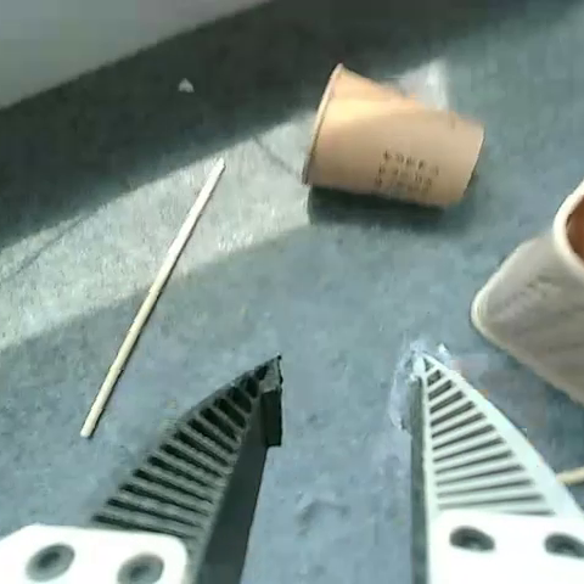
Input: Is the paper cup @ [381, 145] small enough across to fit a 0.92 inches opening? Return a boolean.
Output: False
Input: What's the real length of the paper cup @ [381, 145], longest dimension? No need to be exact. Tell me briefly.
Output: I make the paper cup @ [381, 145] about 3 inches.
